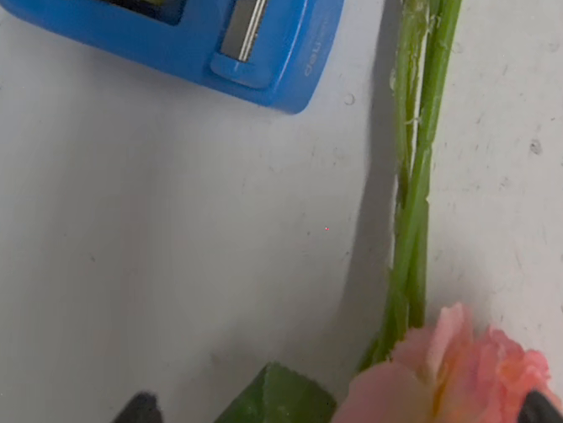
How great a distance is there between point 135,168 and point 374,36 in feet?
0.36

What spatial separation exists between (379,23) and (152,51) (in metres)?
0.08

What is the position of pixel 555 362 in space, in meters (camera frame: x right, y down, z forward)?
(0.084, 0.042, 0.177)

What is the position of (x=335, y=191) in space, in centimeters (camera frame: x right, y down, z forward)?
(2.0, -0.8, 20.1)

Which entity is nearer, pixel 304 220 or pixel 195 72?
pixel 195 72

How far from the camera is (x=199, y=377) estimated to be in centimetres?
23.3

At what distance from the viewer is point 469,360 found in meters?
0.13

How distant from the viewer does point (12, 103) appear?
0.26 m

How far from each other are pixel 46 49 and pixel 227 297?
0.13 metres

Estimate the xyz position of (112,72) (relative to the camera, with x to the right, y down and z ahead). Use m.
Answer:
(-0.070, -0.055, 0.237)

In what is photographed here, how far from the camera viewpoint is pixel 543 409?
0.09m

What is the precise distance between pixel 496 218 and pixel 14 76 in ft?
0.70

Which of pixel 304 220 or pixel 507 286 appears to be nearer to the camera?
pixel 507 286

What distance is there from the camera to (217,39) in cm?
18.1

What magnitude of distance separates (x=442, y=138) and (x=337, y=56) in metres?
0.05

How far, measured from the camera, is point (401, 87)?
0.565ft

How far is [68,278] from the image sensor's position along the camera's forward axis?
256 mm

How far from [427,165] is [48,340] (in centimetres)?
17.7

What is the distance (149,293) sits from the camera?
239mm

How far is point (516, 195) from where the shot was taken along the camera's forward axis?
0.17 m
